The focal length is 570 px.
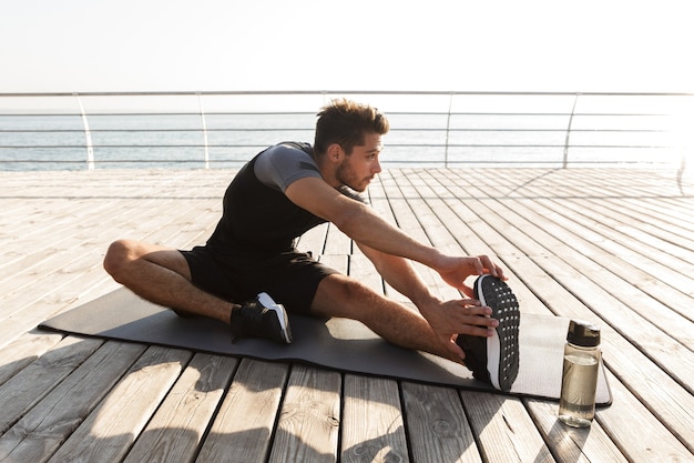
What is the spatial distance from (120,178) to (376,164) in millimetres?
5330

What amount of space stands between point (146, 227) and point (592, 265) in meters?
2.79

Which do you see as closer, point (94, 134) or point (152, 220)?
point (152, 220)

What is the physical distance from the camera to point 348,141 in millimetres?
1893

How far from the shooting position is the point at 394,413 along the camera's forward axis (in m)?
1.43

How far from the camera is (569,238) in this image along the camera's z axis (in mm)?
3541

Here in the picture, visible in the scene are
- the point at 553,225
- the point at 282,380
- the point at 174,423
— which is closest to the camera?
the point at 174,423

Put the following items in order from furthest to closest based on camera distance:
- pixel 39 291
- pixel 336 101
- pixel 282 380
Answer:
1. pixel 39 291
2. pixel 336 101
3. pixel 282 380

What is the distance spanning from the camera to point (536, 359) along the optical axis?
5.82 ft

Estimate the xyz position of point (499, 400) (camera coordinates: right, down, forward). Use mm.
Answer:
(408, 451, 1514)

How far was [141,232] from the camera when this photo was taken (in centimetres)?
368

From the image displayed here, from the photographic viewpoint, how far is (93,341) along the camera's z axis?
1.88 meters

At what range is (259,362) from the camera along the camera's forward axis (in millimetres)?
1729

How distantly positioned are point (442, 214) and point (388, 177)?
2.52 m

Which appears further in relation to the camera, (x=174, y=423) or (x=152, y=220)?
(x=152, y=220)

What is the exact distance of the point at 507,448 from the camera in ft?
4.21

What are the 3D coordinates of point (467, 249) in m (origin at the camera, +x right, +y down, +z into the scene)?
(0.69, 0.10, 3.26)

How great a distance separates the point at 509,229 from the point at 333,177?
2.19 meters

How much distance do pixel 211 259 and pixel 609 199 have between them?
13.4 feet

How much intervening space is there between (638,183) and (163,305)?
18.2ft

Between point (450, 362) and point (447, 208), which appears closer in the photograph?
point (450, 362)

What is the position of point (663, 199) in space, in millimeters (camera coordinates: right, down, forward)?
(2809, -285, 5023)

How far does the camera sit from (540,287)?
8.41 ft
